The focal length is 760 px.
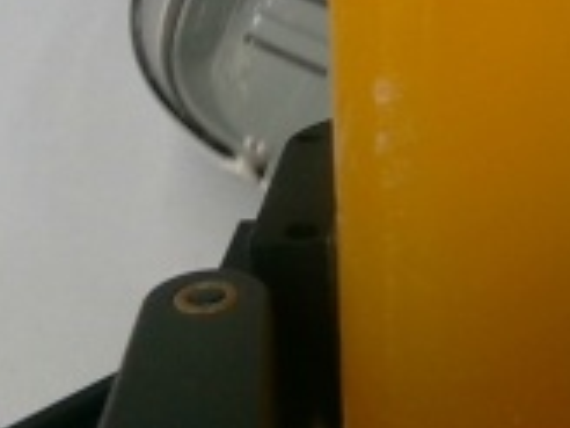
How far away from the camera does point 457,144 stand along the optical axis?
0.069 metres

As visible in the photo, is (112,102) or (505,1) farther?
(112,102)

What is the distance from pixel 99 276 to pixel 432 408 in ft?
0.562

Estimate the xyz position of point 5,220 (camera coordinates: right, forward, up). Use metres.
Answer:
(-0.079, 0.236, -0.002)

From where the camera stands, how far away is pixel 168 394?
6.6 cm

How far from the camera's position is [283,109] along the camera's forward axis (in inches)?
7.53

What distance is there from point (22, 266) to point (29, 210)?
0.016 m

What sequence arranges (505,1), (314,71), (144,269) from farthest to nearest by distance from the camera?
(144,269) → (314,71) → (505,1)

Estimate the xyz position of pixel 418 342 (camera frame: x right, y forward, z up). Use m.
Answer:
(0.013, 0.071, -0.012)

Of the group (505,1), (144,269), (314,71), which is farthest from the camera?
(144,269)

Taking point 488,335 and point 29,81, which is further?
point 29,81

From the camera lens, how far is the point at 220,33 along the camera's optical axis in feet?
0.650

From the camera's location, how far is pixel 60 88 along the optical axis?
236mm

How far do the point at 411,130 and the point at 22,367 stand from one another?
18.9 cm

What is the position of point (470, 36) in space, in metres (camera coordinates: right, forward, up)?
(0.017, 0.068, 0.016)

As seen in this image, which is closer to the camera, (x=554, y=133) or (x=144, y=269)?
(x=554, y=133)

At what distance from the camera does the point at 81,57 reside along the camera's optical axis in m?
0.236

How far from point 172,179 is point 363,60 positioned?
16.2 cm

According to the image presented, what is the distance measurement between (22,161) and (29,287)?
0.037 m

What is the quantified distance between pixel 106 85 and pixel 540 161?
0.609 feet

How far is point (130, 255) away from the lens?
22.9 centimetres

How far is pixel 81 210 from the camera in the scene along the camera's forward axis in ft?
0.762

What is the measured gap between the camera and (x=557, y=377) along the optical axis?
0.069 meters
